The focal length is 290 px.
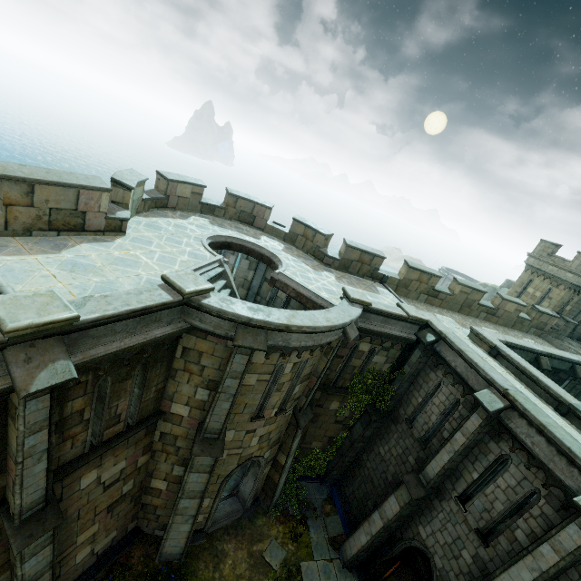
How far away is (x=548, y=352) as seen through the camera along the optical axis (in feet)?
49.9

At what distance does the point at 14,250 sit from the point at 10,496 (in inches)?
203

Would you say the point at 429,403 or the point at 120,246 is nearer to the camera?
the point at 120,246

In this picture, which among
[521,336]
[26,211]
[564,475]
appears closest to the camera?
[26,211]

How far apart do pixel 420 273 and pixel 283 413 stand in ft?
34.5

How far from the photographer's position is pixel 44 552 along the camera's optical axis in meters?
6.96

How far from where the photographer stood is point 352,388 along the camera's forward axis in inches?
534

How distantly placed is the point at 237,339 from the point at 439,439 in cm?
922

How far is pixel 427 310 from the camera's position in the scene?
626 inches

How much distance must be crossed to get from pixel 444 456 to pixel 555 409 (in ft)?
14.4

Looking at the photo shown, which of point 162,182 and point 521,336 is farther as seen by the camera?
point 521,336

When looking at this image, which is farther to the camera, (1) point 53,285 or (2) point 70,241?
(2) point 70,241

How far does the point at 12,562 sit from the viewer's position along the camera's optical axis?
6.84m

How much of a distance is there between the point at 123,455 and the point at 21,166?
812cm

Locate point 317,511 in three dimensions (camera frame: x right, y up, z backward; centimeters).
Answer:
(130, -1075, -1413)

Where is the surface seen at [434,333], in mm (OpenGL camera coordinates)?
(6033, -1808, -12180)

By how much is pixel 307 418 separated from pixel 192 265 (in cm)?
768

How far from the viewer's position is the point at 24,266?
6.11 meters

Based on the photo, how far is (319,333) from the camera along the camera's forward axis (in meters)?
8.87

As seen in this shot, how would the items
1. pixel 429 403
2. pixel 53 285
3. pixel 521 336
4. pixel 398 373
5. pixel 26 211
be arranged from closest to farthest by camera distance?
pixel 53 285, pixel 26 211, pixel 429 403, pixel 398 373, pixel 521 336

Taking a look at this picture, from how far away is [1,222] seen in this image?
660cm

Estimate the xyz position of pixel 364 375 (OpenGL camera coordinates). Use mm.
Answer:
(3436, -3942, -13492)

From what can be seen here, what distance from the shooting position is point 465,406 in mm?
10594
